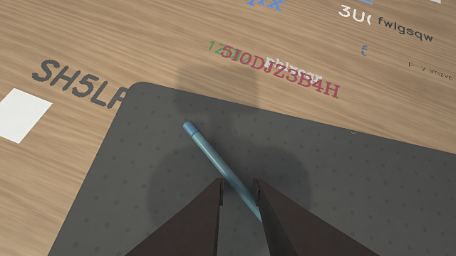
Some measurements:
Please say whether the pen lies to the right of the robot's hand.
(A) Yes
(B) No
B
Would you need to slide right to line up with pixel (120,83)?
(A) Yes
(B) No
B
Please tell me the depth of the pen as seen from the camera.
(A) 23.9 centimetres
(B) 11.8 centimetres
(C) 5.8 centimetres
B
